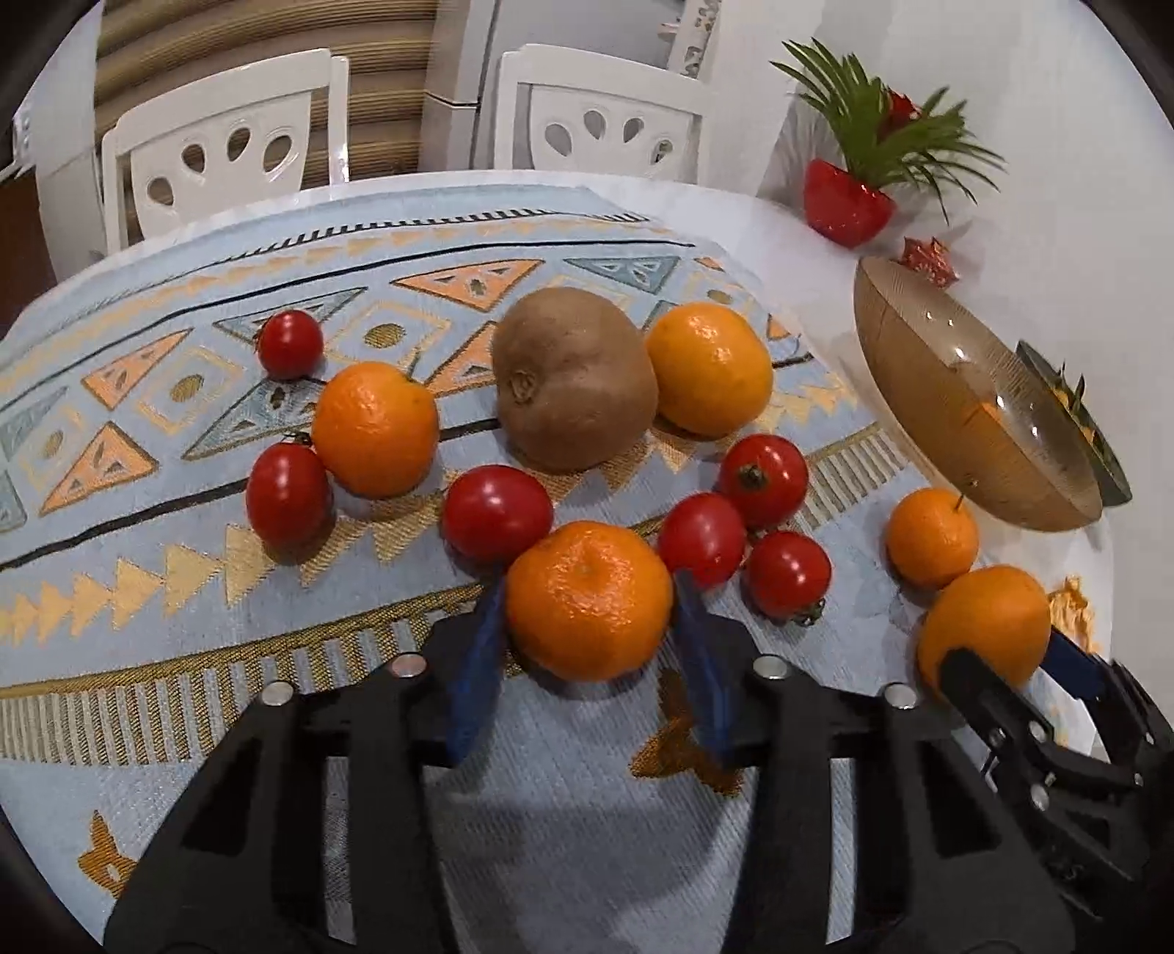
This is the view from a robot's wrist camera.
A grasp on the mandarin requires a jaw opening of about 41 mm.
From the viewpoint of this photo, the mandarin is 100 mm away.
